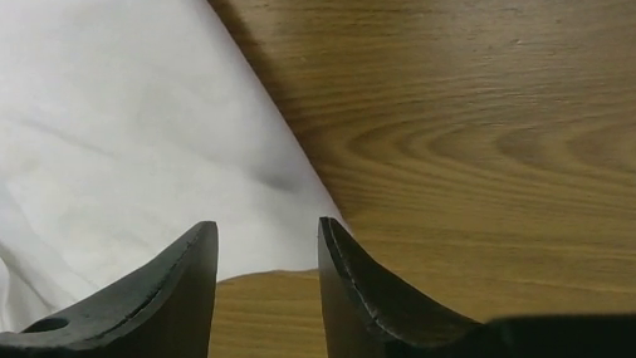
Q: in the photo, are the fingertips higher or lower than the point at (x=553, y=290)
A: higher
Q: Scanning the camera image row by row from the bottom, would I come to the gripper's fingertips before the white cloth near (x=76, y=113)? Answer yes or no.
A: yes
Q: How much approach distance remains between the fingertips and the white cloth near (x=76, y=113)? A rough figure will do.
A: 4 centimetres
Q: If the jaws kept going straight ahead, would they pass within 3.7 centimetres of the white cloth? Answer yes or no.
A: no
